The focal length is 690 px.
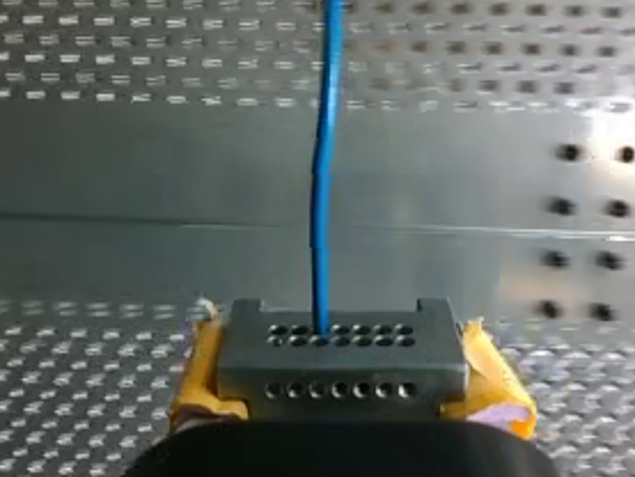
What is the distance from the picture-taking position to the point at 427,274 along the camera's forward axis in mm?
399

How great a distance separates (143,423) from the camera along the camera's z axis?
429 millimetres

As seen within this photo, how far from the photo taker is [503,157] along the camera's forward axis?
15.08 inches

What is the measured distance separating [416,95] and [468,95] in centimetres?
2.9

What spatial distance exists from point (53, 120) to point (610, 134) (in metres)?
0.310

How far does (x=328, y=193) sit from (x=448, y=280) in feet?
0.282

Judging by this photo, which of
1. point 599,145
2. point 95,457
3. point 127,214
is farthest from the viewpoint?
point 95,457

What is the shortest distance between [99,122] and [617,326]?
0.319m

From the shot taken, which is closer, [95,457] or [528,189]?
[528,189]

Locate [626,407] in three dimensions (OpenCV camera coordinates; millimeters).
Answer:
(184, 100, 408)

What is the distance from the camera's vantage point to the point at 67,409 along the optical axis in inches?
17.05

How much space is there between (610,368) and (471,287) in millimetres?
96

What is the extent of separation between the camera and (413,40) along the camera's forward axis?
37.4cm

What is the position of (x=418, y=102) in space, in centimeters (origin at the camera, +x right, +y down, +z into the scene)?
(5.6, -7.5, 38.0)

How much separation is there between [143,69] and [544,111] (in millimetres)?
222

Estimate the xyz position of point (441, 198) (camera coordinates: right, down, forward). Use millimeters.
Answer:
(70, -23, 390)

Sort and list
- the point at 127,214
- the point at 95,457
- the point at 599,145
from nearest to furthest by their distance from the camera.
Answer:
1. the point at 599,145
2. the point at 127,214
3. the point at 95,457

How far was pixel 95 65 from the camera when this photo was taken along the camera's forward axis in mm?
388

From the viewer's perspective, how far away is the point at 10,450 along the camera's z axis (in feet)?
1.440

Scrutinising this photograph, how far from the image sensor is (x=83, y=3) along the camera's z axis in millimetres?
382

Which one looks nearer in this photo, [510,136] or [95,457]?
[510,136]

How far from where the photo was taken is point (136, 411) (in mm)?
429
